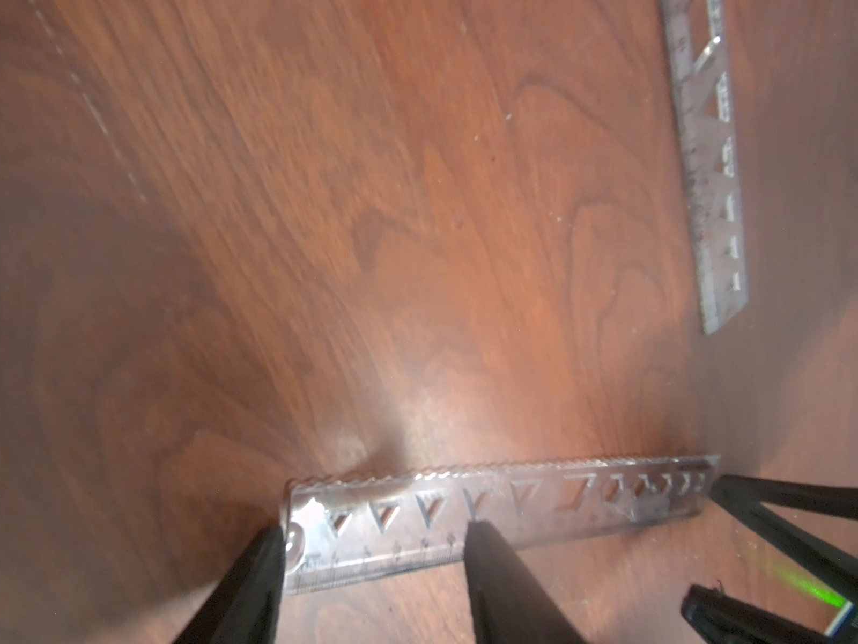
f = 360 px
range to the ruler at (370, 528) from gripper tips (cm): 1.4
